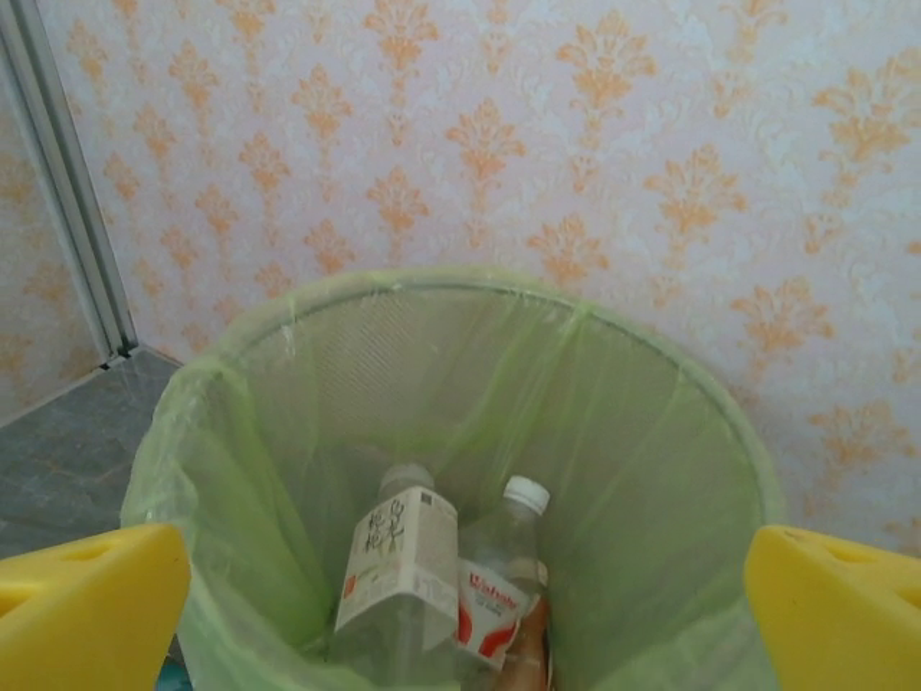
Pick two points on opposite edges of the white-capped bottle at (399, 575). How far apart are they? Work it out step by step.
Actual size: about 7.0 cm
Edges: (345, 573), (456, 578)
Apparent size = sqrt((456 - 345)^2 + (578 - 573)^2) = 111 px
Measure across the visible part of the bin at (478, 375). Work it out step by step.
Actual size: about 26.0 cm
Edges: (131, 480), (774, 480)
Apparent size = 774 - 131 = 643 px
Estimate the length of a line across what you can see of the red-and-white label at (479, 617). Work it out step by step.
Actual size: about 4.7 cm
Edges: (466, 648), (499, 574)
Apparent size = sqrt((499 - 466)^2 + (648 - 574)^2) = 81 px
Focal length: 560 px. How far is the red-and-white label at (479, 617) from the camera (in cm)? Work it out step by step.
Distance = focal length * actual size / apparent size = 560 * 4.7 / 81 = 32.5 cm
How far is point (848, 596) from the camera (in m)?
0.071
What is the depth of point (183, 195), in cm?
56.8
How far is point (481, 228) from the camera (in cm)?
41.9
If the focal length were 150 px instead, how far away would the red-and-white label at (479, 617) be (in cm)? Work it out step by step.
Distance = focal length * actual size / apparent size = 150 * 4.7 / 81 = 8.7 cm
